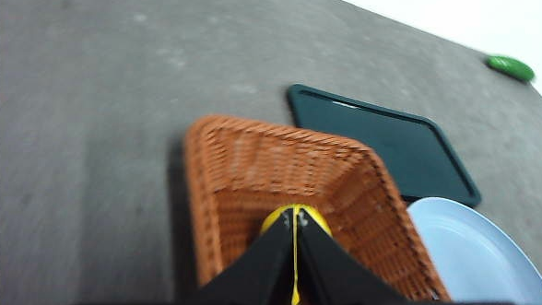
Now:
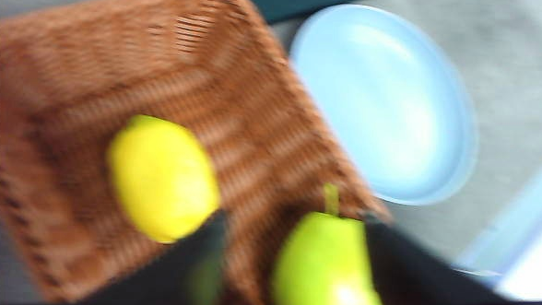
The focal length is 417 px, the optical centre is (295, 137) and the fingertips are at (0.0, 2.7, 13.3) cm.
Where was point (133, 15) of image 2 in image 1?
[306, 145]
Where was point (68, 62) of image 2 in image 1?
[253, 160]
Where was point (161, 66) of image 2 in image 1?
[304, 192]
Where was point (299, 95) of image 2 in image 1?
[411, 232]
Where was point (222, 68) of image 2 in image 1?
[346, 205]
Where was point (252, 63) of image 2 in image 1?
[374, 202]
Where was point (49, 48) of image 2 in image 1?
[248, 145]
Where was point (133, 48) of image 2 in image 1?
[294, 169]
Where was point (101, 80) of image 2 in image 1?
[265, 184]
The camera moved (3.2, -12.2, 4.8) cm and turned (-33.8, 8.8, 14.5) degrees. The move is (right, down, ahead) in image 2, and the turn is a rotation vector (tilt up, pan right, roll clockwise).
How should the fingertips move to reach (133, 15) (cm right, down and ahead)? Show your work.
Same point in image 1: (306, 145)
Lens distortion: small
Corrected for the turn = (306, 145) rotated by (33.8, -8.8, -14.5) degrees = (202, -124)
Disparity in y = -124 - 15 = -139 px
Pixels from centre = -124 - 137 = -261 px
Depth = (focal length * move down - pixels from centre * move ahead) / disparity = (417 * (-12.2) - (-261) * 4.8) / (-139) = (-5087.4 - (-1252.8)) / (-139) = -3834.6 / (-139) = 27.6 cm
Right of the camera = (x - centre x) * depth / focal length = (133 - 295) * 27.6 / 417 = -10.7 cm
Down from the camera = (y - centre y) * depth / focal length = (15 - 137) * 27.6 / 417 = -8.1 cm
From the fingertips = (right, down, depth) - fingertips = (-10.7, -8.1, 27.6) - (0.0, 2.7, 13.3) = (-10.7, -10.8, 14.3) cm
Would the fingertips close on that exact spot? no
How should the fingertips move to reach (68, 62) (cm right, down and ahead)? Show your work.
Same point in image 1: (253, 160)
Lens distortion: small
Corrected for the turn = (253, 160) rotated by (33.8, -8.8, -14.5) degrees = (147, -89)
Disparity in y = -89 - 62 = -151 px
Pixels from centre = -89 - 137 = -226 px
Depth = (focal length * move down - pixels from centre * move ahead) / disparity = (417 * (-12.2) - (-226) * 4.8) / (-151) = (-5087.4 - (-1084.8)) / (-151) = -4002.6 / (-151) = 26.5 cm
Right of the camera ~ -14.2 cm
Down from the camera ~ -4.8 cm
From the fingertips = (right, down, depth) - fingertips = (-14.2, -4.8, 26.5) - (0.0, 2.7, 13.3) = (-14.2, -7.5, 13.2) cm
Would the fingertips close on that exact spot? no
